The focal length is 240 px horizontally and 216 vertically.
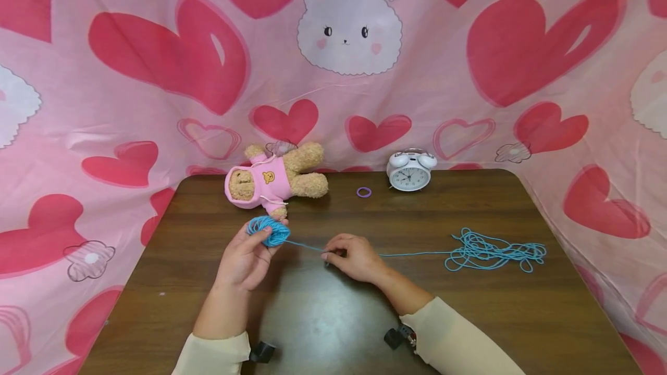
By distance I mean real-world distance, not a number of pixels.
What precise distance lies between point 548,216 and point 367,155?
47.2 cm

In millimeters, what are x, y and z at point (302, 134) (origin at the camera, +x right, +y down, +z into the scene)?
(-81, -150, 621)

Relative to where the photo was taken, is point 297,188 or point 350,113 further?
point 297,188

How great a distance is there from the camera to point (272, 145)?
651 millimetres

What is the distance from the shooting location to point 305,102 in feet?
1.743

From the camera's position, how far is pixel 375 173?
73.8 centimetres

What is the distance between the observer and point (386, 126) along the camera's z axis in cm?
55.7

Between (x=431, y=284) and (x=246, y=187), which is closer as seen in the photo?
(x=431, y=284)

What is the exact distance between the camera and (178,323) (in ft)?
1.604

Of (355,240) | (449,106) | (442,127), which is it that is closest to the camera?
(355,240)

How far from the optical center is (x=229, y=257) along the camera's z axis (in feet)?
1.320

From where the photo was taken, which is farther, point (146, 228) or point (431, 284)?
point (146, 228)

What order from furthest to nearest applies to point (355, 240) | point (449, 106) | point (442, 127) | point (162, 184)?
point (162, 184)
point (442, 127)
point (449, 106)
point (355, 240)

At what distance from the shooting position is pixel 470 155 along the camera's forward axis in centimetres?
67.1

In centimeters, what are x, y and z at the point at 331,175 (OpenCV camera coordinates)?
(-0.9, -3.9, 75.9)

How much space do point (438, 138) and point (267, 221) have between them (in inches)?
18.34

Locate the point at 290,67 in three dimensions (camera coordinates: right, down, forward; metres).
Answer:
(-0.080, -0.244, 0.445)

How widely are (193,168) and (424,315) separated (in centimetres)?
71.8

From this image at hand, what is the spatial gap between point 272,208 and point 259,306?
24.6 centimetres

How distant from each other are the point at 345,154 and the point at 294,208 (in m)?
0.215

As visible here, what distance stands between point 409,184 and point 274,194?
0.362 metres

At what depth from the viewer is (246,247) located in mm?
407

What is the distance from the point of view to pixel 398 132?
1.905ft
